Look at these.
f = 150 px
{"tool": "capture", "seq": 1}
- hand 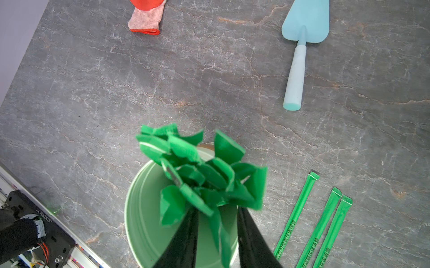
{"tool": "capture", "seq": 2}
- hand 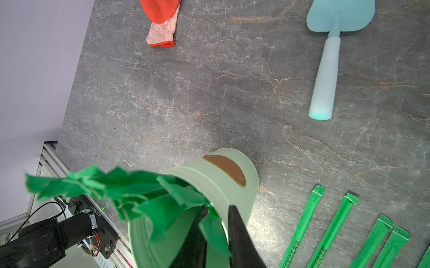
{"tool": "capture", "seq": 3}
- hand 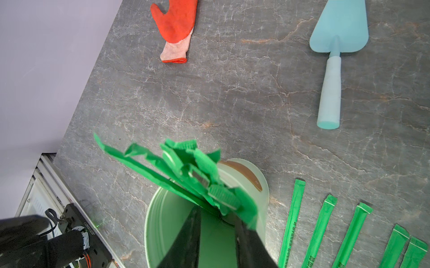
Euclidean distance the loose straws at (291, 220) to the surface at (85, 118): 0.556 metres.
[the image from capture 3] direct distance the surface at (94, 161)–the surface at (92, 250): 0.196 metres.
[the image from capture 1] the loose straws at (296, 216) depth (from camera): 0.248 metres.
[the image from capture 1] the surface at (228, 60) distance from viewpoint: 0.281 metres.
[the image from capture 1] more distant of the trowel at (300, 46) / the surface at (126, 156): The surface at (126, 156).
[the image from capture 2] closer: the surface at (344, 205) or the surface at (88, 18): The surface at (344, 205).
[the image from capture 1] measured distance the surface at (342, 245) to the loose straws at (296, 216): 0.080 metres.
